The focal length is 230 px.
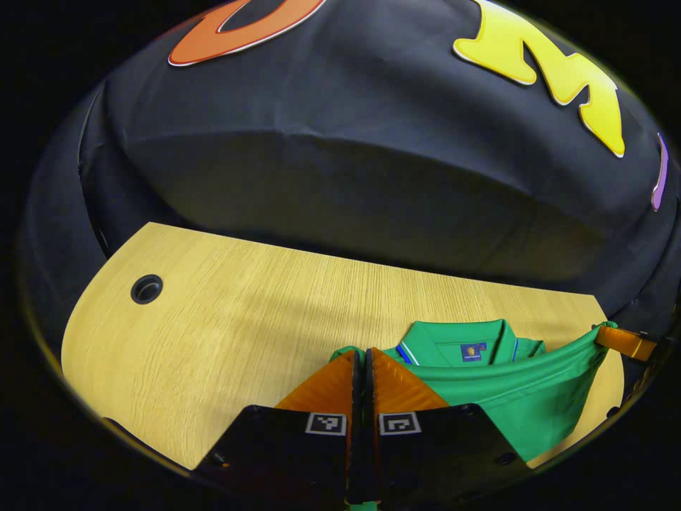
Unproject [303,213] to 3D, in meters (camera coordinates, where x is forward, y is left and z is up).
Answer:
(0.279, 0.047, 0.059)

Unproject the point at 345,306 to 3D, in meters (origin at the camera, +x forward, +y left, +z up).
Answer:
(0.247, -0.005, -0.064)

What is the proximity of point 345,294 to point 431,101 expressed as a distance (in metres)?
0.253

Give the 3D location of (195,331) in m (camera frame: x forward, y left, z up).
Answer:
(0.191, 0.155, -0.089)

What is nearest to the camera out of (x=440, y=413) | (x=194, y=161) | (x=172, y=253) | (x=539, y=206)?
(x=440, y=413)

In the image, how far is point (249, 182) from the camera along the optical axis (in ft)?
0.828

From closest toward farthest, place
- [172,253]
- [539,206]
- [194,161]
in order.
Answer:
[539,206] → [194,161] → [172,253]

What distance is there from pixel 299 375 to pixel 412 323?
5.41 inches

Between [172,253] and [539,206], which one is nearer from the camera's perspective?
[539,206]

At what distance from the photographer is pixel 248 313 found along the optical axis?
0.223m

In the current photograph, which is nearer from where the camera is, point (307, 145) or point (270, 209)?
point (307, 145)

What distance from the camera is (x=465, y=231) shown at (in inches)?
10.12

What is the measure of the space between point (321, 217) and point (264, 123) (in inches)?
5.79

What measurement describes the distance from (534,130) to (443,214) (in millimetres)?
167

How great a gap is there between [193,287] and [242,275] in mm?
68

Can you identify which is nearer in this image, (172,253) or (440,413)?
(440,413)

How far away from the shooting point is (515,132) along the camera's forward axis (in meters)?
0.148

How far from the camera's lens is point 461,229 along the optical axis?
10.06 inches

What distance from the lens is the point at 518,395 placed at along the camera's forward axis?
0.144m

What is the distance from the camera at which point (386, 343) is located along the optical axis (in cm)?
21.1

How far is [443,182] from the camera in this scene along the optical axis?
0.214 m

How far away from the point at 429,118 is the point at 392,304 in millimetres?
231

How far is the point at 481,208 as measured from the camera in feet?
0.745
